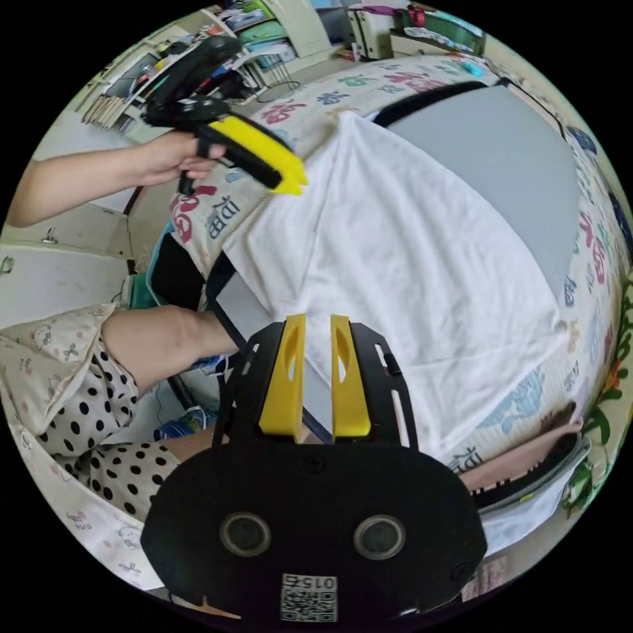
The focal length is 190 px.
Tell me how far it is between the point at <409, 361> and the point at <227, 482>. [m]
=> ~0.286 m.
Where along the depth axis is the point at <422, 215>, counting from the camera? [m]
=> ~0.230 m.
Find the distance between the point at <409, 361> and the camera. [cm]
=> ~26.8 cm.
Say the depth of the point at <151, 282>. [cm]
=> ~70.2 cm.
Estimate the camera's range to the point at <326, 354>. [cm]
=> ~29.9 cm.
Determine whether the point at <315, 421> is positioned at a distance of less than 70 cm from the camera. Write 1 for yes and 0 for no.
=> 1
